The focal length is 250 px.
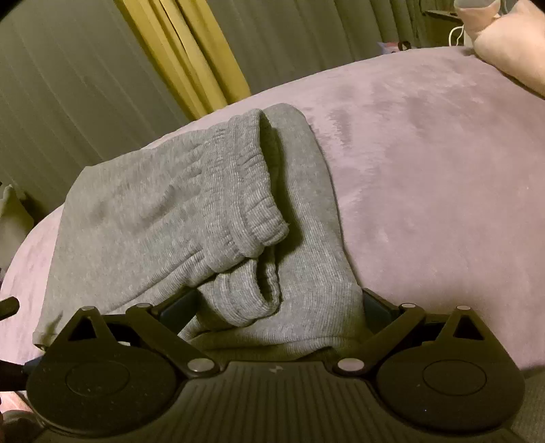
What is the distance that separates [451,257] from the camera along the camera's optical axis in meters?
0.141

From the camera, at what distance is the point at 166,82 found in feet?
3.079

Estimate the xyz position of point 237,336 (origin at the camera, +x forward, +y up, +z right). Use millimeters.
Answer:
(128, -56, -21)

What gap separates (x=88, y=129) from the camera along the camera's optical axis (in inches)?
36.91

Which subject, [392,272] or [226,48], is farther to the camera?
[226,48]

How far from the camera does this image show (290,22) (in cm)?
86.3

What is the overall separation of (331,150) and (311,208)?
0.334 ft

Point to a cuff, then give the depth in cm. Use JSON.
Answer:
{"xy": [252, 300], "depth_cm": 12.7}

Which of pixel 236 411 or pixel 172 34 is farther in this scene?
pixel 172 34

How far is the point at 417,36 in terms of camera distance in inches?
37.82

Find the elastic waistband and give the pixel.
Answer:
[245,190]

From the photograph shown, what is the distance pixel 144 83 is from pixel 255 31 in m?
0.548

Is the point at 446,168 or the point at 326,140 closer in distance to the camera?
the point at 446,168

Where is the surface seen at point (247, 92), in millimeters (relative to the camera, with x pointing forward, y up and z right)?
(1103, 684, -135)

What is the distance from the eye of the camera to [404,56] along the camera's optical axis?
378mm

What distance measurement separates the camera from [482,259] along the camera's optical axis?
12.9 centimetres

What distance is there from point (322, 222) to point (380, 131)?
0.481 feet

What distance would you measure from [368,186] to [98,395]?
218 millimetres

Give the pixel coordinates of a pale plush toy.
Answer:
[511,44]

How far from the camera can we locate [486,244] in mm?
133
